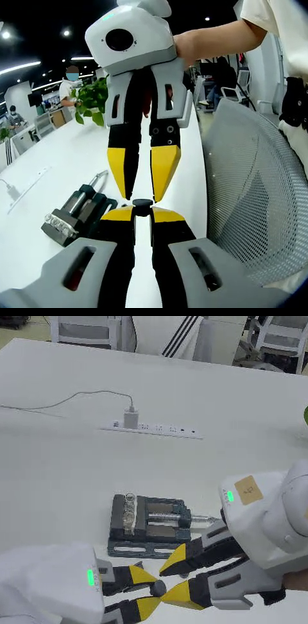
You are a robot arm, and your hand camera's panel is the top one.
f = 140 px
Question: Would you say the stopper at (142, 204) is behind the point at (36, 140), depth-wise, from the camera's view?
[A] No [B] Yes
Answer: [A] No

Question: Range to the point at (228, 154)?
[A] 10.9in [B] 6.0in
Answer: [A] 10.9in

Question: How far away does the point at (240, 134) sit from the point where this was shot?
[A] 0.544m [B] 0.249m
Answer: [B] 0.249m

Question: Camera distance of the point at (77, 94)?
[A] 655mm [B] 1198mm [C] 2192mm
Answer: [A] 655mm

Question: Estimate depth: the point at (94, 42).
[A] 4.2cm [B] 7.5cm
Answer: [B] 7.5cm

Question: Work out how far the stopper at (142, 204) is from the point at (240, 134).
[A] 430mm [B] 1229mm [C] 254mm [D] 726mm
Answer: [C] 254mm

